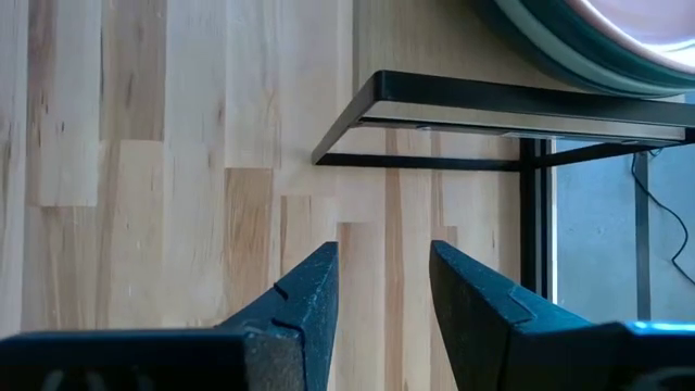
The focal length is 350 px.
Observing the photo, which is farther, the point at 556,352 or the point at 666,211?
the point at 666,211

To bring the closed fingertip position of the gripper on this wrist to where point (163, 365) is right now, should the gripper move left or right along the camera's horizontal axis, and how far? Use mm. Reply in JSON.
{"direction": "left", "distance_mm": 30}

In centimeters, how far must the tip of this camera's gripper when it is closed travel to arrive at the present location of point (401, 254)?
21.0

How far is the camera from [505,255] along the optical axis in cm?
34.1

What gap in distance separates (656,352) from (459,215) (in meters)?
0.300

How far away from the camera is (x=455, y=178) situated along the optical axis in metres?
0.329

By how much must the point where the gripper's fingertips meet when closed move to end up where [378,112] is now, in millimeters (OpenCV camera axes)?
(-1, -50, 25)

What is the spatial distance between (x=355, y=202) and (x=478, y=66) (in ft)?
0.558

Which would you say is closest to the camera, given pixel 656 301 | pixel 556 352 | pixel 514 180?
pixel 556 352

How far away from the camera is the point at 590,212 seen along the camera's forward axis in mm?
1428

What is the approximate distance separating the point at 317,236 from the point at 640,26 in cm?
23.6

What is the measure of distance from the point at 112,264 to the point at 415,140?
0.262 m

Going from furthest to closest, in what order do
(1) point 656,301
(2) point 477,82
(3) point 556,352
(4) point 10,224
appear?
(1) point 656,301, (4) point 10,224, (2) point 477,82, (3) point 556,352

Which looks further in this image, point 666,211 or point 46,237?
point 666,211

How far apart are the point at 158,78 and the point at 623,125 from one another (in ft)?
0.974

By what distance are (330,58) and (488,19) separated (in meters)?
0.174

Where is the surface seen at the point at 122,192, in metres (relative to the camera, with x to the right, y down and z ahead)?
(-0.172, -0.003, 0.259)

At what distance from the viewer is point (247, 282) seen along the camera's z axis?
0.281 metres

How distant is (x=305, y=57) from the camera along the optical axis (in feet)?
0.971

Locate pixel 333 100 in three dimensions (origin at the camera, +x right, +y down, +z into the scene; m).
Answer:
(-0.017, -0.082, 0.302)

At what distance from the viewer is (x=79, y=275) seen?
25.2 centimetres

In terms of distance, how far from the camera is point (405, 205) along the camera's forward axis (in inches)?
12.45

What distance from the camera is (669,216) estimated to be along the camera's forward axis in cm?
153.8

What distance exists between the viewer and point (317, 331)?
69mm

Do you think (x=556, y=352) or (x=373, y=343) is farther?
(x=373, y=343)

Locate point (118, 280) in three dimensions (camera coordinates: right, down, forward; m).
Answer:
(-0.173, 0.062, 0.258)

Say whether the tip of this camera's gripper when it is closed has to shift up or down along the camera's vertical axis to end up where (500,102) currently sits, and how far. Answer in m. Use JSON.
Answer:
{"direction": "up", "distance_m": 0.054}
